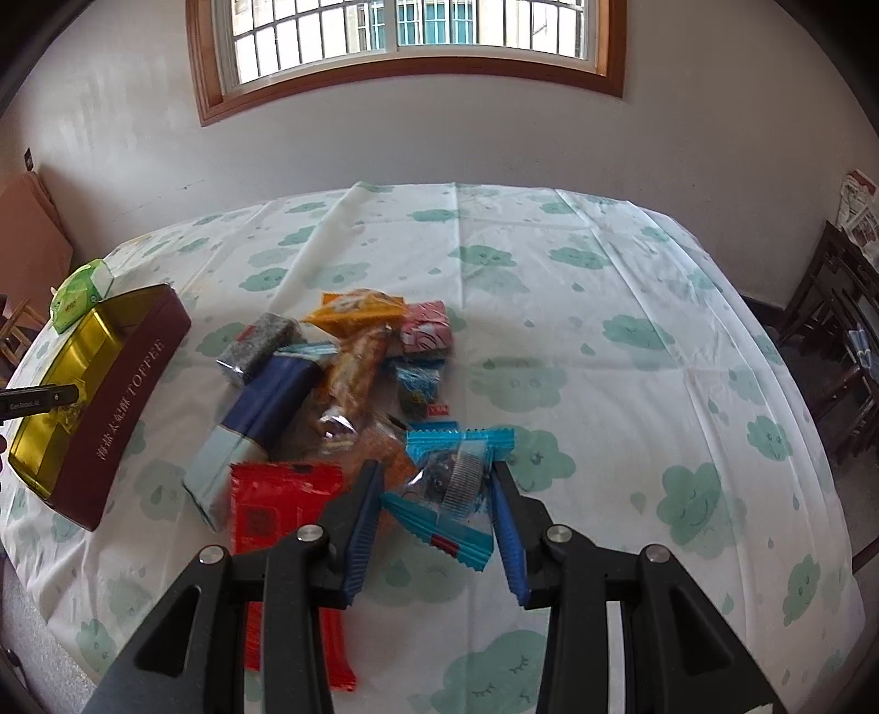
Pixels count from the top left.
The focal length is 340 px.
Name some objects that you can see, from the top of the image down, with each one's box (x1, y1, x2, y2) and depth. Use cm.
orange yellow snack packet: [302, 288, 407, 338], 20.8 cm
gray wrapped snack: [217, 313, 304, 387], 20.4 cm
brown snack in plastic: [318, 325, 393, 440], 17.9 cm
brown snack in plastic: [337, 414, 418, 490], 16.3 cm
red snack packet: [231, 462, 357, 691], 13.5 cm

